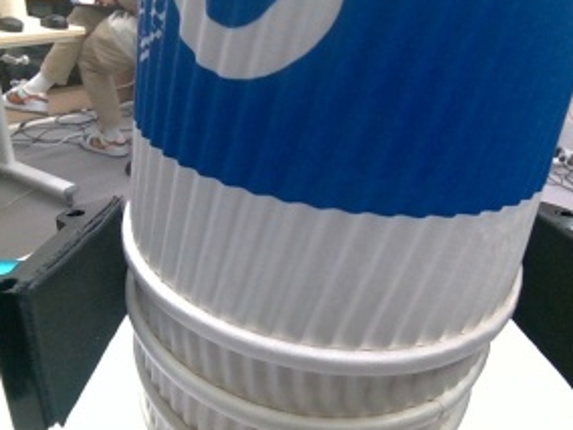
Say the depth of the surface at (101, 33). It's roughly 1715 mm from the lens.
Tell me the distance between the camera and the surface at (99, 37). About 1728 mm.
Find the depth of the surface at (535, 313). It's about 91 mm away.
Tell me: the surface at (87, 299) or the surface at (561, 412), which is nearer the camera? It looks like the surface at (87, 299) is nearer.
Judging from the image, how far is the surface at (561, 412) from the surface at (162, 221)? I get 355 mm.
